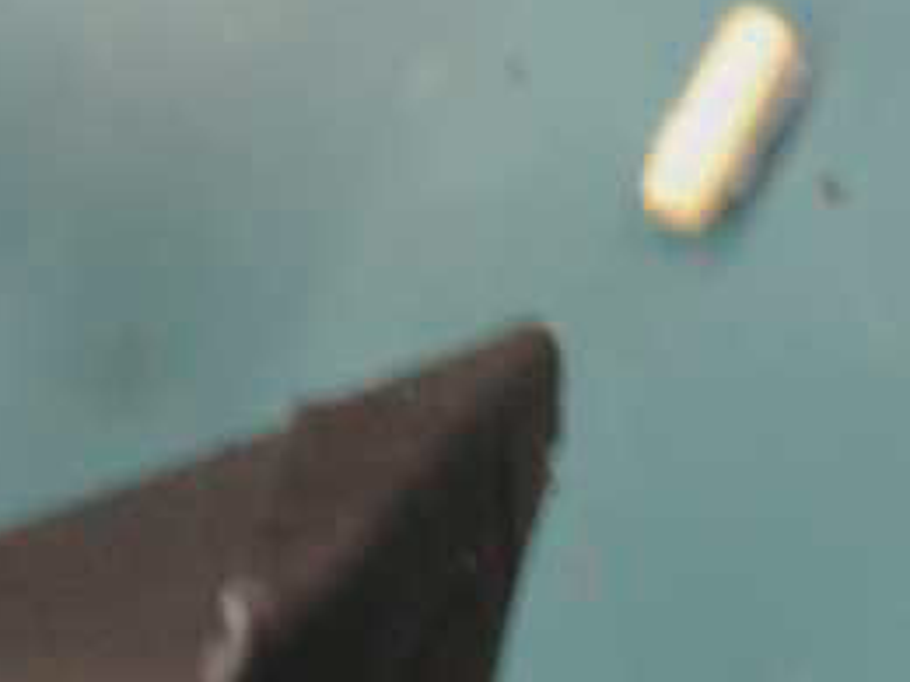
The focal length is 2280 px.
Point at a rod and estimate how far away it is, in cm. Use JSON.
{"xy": [722, 117], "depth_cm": 23.7}
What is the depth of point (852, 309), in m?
0.237
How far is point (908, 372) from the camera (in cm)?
23.5
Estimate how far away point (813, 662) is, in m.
0.225
